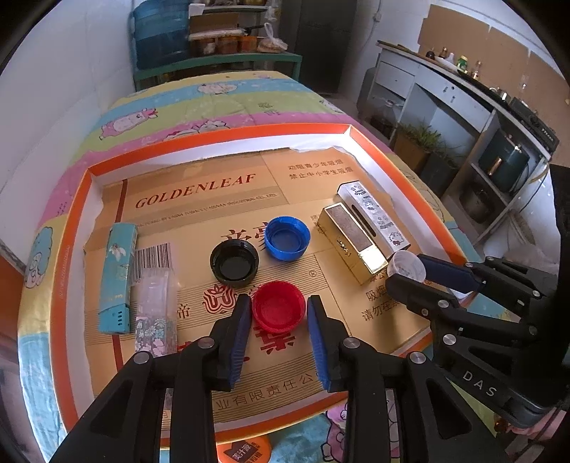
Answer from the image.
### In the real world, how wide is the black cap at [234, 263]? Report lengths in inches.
Around 1.2 in.

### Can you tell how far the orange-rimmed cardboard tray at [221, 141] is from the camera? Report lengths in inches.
Around 7.8 in.

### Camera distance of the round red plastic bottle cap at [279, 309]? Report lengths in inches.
Around 5.0 in.

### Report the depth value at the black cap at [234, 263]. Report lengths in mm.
Around 139 mm.

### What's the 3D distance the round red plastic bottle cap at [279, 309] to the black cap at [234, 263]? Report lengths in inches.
Around 1.6 in.

